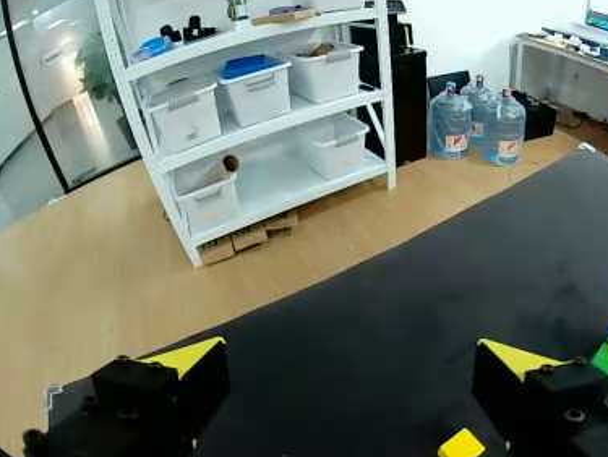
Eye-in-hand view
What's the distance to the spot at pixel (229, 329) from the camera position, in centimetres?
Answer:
41.4cm.
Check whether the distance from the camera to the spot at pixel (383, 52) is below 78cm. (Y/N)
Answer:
N.
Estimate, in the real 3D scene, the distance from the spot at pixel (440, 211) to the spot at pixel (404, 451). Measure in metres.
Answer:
1.478m.
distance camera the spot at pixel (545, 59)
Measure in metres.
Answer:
2.108m.
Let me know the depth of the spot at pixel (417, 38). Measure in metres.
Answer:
1.804m.
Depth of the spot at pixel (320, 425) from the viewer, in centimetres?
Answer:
30.1cm.
